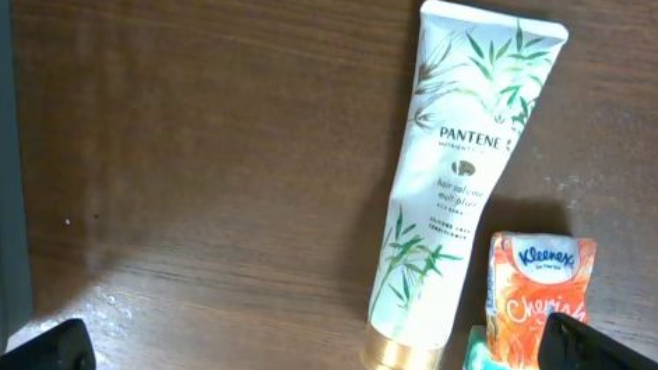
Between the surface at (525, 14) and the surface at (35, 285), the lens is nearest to the surface at (525, 14).
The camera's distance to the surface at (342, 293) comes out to 30 cm.
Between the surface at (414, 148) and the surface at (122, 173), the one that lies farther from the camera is the surface at (122, 173).
